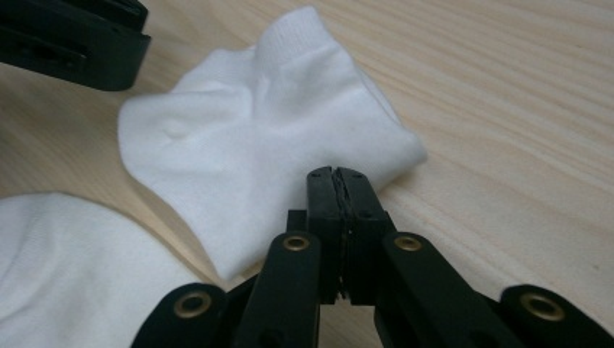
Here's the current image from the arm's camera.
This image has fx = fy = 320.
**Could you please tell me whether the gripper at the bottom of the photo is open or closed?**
The gripper appears closed, with its two black fingertips pressed together.

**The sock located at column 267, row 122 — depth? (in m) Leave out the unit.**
0.100

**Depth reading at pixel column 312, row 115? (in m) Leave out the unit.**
0.097

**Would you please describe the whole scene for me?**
A white sock lies folded on a pale wood-grain surface, with another piece of white fabric partly visible at the lower left. A black gripper with brass-coloured fittings reaches in from the bottom, its tips in front of the sock. Part of another black mechanical object shows at the upper left.

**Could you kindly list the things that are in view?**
In view are a white sock, another piece of white fabric, a black gripper, part of another black mechanical object and a light wood-grain surface.

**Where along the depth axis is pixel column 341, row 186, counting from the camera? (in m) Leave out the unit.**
0.083

